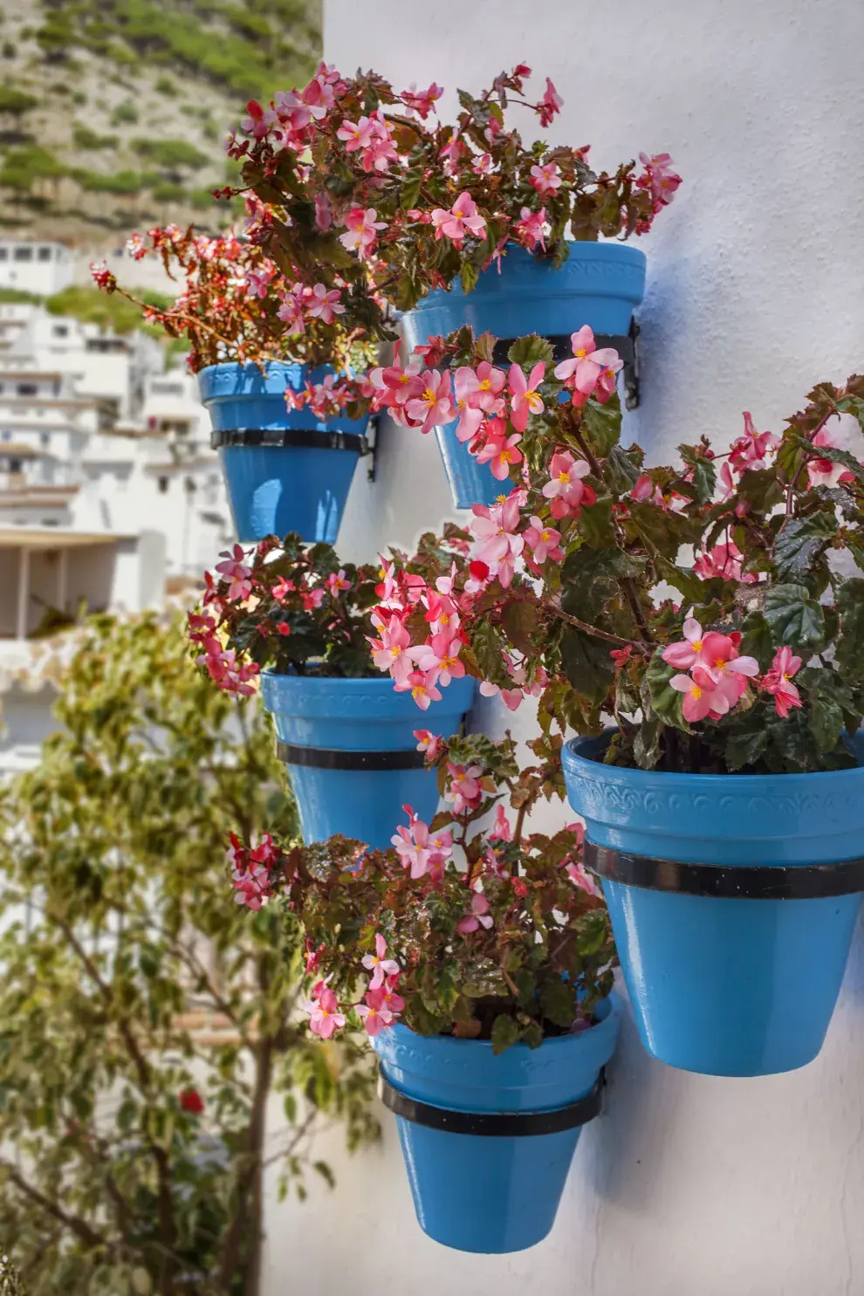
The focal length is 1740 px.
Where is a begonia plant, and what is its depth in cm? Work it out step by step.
Location: (427, 188)
Edges: (243, 181), (671, 195)
Size in pixels = sqrt((671 - 243)**2 + (195 - 181)**2) = 428 px
Real size ~ 34.2 cm
Distance = focal length * real size / size in pixels = 1740 * 34.2 / 428 = 139.0 cm
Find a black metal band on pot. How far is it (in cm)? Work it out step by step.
Location: (490, 1117)
Edges: (384, 1104), (593, 1117)
Size in pixels = sqrt((593 - 384)**2 + (1117 - 1104)**2) = 209 px
Real size ~ 17.3 cm
Distance = focal length * real size / size in pixels = 1740 * 17.3 / 209 = 144.0 cm
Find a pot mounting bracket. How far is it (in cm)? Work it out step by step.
Location: (601, 341)
Edges: (497, 341), (637, 362)
Size in pixels = sqrt((637 - 497)**2 + (362 - 341)**2) = 142 px
Real size ~ 11.8 cm
Distance = focal length * real size / size in pixels = 1740 * 11.8 / 142 = 144.6 cm
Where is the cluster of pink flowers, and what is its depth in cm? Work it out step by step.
Location: (725, 674)
Edges: (663, 660), (797, 689)
Size in pixels = sqrt((797 - 663)**2 + (689 - 660)**2) = 137 px
Real size ~ 8.5 cm
Distance = focal length * real size / size in pixels = 1740 * 8.5 / 137 = 108.0 cm
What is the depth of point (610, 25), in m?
1.57
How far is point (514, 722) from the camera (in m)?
1.69
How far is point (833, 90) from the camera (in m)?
1.35
